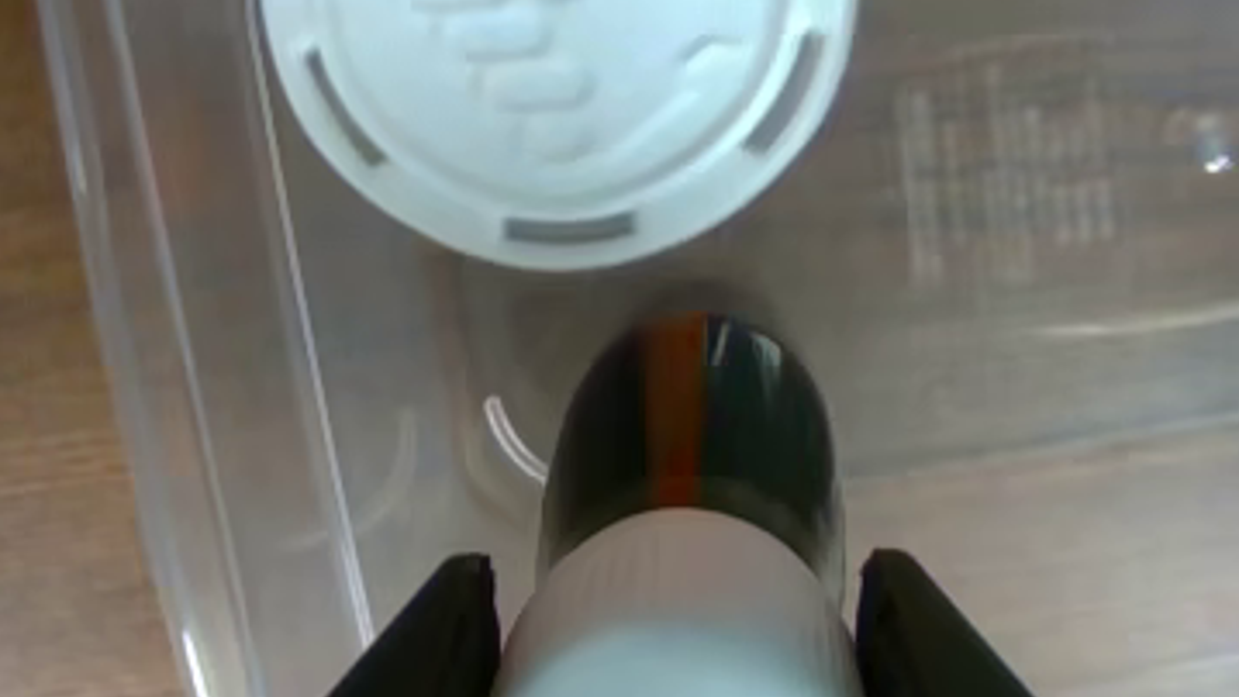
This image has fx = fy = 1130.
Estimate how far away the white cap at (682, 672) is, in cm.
8.0
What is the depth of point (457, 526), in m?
0.21
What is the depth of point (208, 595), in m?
0.21
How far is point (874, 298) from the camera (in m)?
0.21
